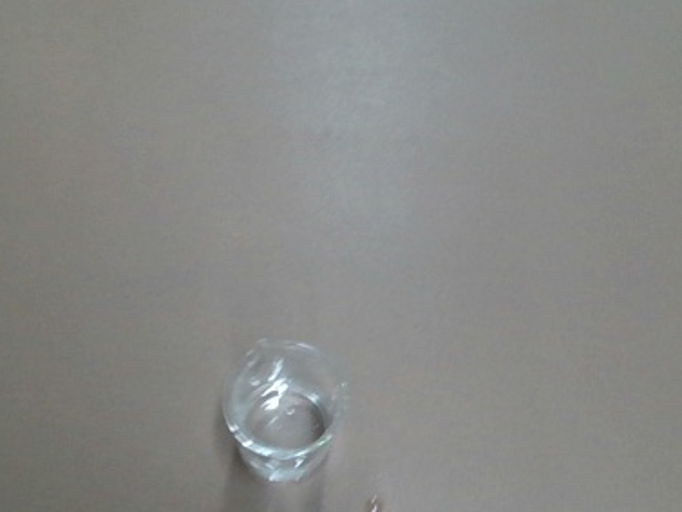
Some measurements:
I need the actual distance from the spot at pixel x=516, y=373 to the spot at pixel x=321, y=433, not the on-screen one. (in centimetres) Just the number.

10.6

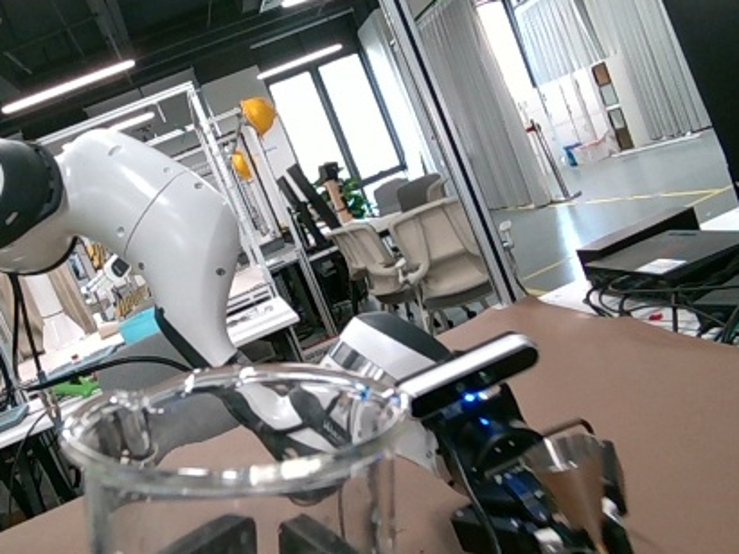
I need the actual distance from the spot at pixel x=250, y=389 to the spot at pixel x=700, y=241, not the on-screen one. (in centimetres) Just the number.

120.9

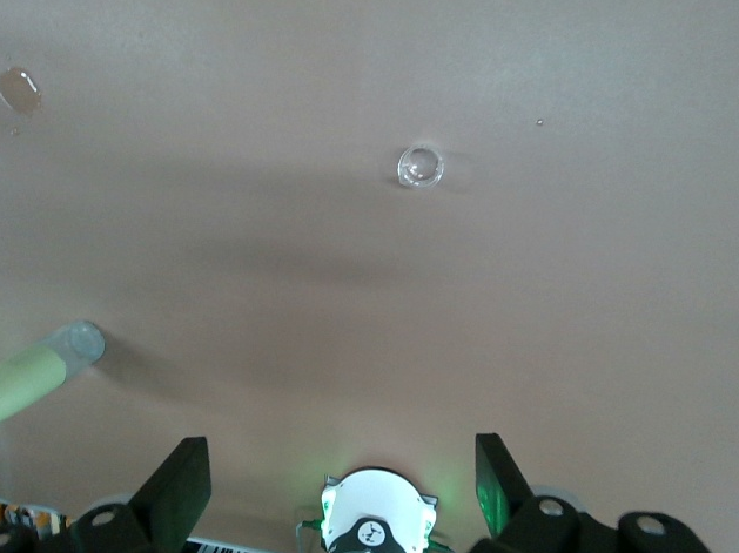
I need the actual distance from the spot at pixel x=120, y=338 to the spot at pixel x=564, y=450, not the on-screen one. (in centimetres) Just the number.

70.9

